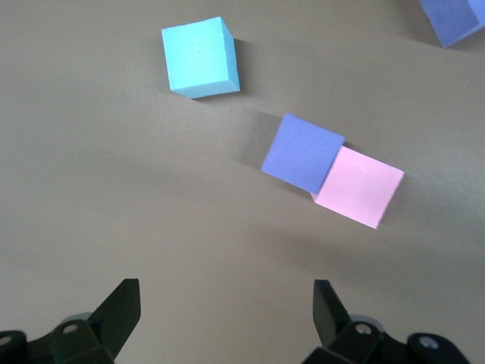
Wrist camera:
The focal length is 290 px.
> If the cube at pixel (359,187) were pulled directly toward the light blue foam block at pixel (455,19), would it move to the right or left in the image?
Right.
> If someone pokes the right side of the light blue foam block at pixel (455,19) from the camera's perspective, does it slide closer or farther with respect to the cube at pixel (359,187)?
Closer.
